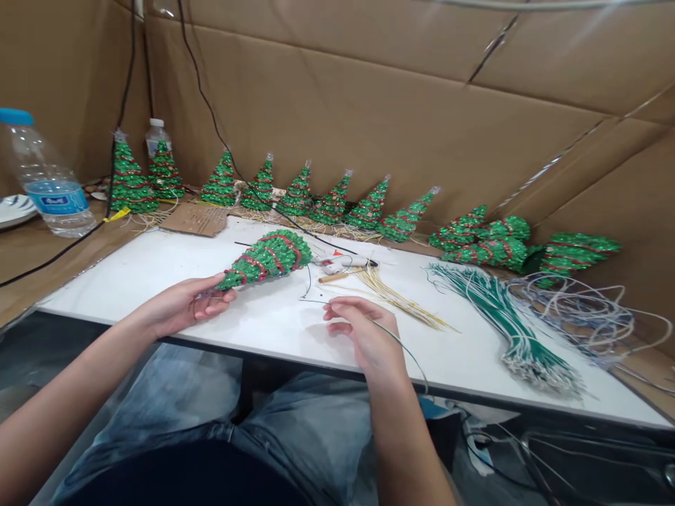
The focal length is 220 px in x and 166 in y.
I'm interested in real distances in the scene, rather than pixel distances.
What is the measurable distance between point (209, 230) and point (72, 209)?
222 millimetres

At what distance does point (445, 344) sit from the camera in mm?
386

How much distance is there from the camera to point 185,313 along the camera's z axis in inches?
8.66

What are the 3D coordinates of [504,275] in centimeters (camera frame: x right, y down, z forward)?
(39.4, 7.5, 71.3)

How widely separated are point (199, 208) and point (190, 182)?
0.229m

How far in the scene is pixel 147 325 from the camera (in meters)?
0.181

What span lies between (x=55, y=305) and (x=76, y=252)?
12.6 cm

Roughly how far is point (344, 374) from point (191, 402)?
0.237 metres

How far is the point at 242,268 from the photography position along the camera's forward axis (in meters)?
0.275

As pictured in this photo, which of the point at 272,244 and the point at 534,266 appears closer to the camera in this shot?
the point at 272,244

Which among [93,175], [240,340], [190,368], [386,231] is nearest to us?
[240,340]

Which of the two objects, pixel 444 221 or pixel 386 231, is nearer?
pixel 386 231

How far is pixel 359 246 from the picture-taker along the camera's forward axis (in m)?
0.553

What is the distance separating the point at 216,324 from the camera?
0.250 meters

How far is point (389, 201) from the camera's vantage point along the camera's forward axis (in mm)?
751

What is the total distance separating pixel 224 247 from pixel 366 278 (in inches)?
11.48

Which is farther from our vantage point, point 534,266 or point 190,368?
point 534,266

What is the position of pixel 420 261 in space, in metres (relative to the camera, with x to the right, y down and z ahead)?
(0.184, 0.026, 0.615)

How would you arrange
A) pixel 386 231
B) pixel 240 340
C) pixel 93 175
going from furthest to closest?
pixel 386 231 > pixel 93 175 > pixel 240 340

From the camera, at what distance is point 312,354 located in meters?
0.279

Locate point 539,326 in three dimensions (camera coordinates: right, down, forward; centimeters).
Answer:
(33.9, 17.3, 52.6)

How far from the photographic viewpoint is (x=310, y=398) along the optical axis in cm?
39.3

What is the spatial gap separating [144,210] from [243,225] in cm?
22.2
